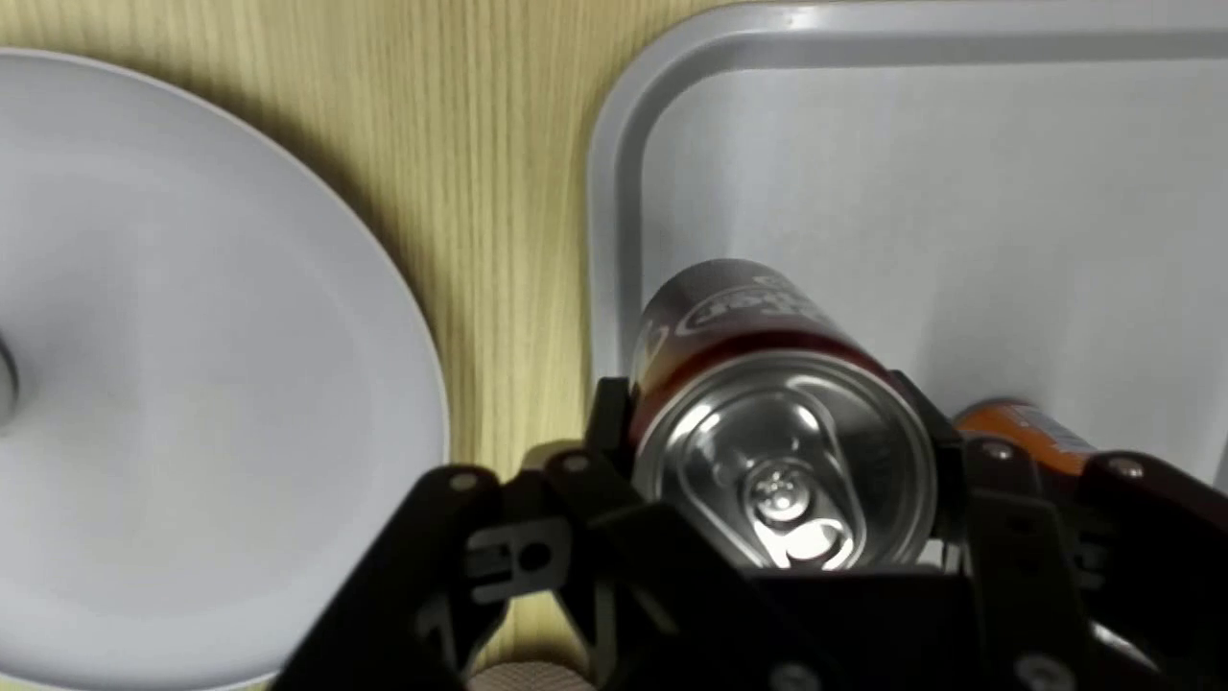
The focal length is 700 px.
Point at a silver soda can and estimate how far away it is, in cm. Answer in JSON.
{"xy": [782, 440], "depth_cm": 13.8}
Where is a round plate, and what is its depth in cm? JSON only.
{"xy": [224, 438], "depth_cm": 28.3}
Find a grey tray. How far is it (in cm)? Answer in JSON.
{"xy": [948, 154], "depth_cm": 26.5}
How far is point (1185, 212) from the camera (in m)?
0.279
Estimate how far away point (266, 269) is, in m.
0.262
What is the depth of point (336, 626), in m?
0.084
